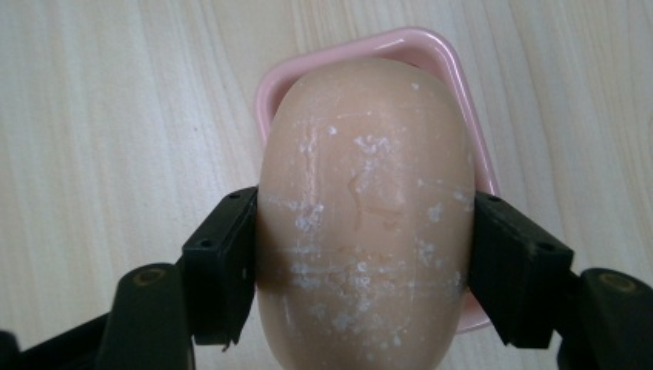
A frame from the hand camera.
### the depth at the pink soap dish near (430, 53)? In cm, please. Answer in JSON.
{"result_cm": 13.4}

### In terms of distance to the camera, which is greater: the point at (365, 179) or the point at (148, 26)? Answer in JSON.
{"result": "point at (148, 26)"}

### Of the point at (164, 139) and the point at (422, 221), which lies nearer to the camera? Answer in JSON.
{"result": "point at (422, 221)"}

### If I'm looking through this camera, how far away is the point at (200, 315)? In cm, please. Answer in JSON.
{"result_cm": 6.9}

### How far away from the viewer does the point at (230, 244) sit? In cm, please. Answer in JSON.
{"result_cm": 6.9}

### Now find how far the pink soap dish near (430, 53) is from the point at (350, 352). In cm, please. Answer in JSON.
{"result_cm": 11.4}

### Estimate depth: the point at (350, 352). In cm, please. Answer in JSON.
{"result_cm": 7.2}

